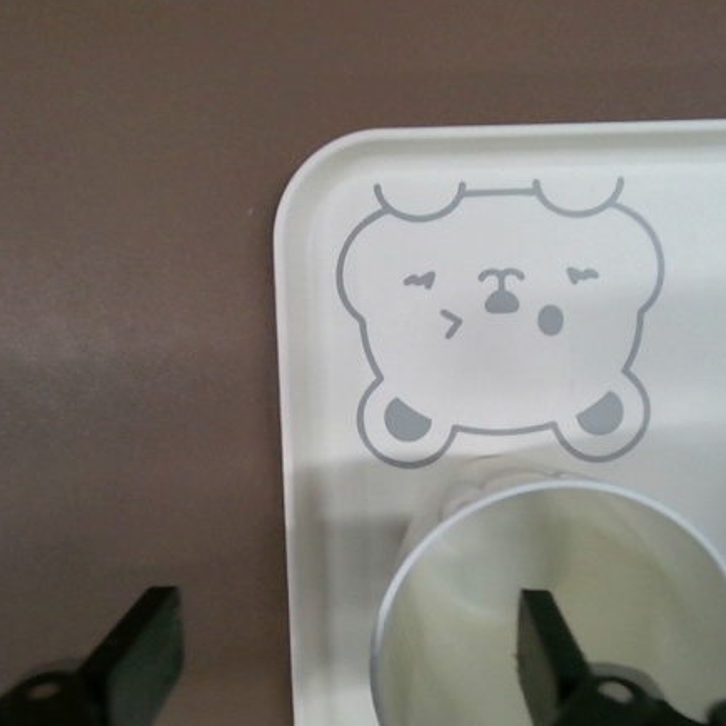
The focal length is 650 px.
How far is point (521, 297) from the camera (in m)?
0.207
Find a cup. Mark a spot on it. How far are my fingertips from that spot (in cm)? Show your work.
Where the fingertips would meet: pixel (348, 630), depth ≈ 16.4 cm
Cup: pixel (645, 591), depth ≈ 16.9 cm
Ahead = object depth − fingertip depth = 16.9 − 16.4 = 0.5 cm
Right of the fingertips ≈ 7.7 cm
Down from the fingertips ≈ -0.8 cm
Distance = √(ahead² + right² + down²) = √(0.5² + 7.7² + (-0.8)²) = 7.8 cm
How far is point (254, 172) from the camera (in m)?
0.208
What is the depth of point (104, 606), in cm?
21.7
